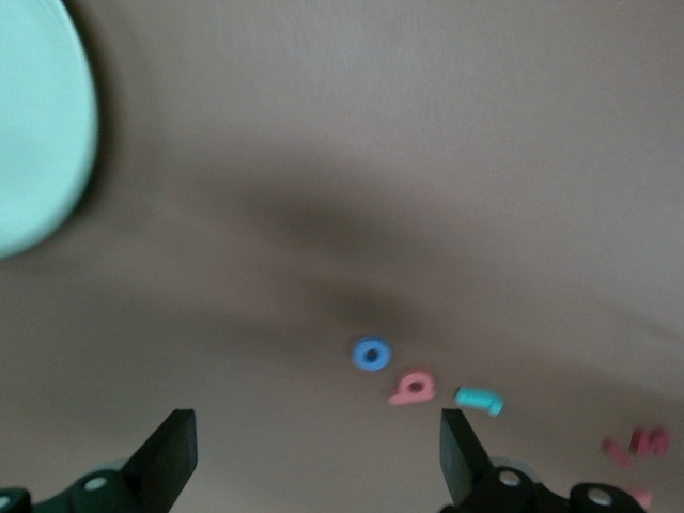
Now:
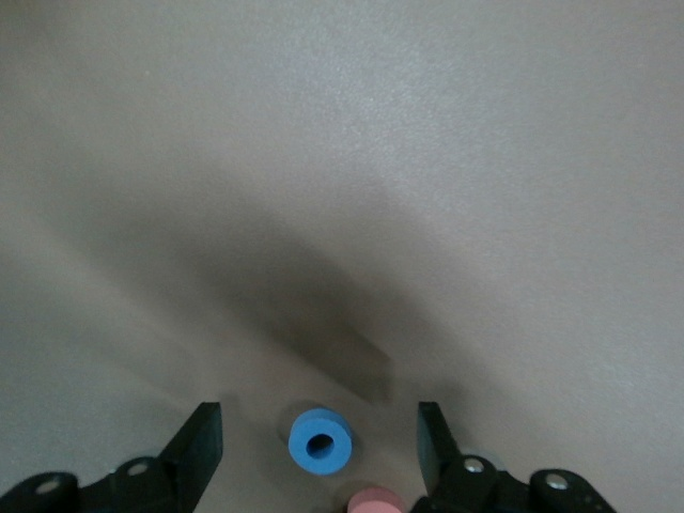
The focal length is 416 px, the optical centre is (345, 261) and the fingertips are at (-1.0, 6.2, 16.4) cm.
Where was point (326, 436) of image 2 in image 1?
[374, 350]
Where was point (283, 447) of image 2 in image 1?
[347, 361]
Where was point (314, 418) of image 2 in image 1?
[367, 341]
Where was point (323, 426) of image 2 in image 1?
[372, 345]
